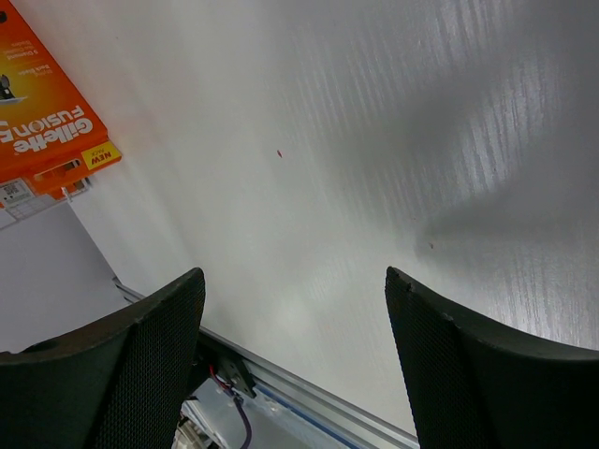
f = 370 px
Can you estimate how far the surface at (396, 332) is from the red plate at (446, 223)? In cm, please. no red plate in this image
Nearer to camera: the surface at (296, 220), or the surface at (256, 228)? surface at (296, 220)
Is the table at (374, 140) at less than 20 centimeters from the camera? yes
